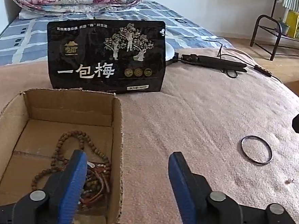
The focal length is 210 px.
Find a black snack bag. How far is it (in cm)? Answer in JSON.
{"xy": [107, 61], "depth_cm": 40.6}
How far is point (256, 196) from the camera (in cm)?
24.5
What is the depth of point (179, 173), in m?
0.094
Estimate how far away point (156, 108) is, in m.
0.405
